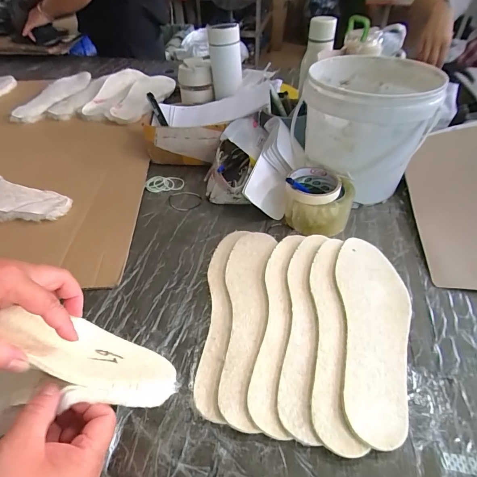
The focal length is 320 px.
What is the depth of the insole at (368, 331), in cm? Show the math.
Edges: (368, 242), (382, 451)
Real size ~ 25.2 cm
Size in pixels = sqrt((382 - 368)**2 + (451 - 242)**2) = 209 px
Depth = focal length * real size / size in pixels = 320 * 25.2 / 209 = 38.6 cm
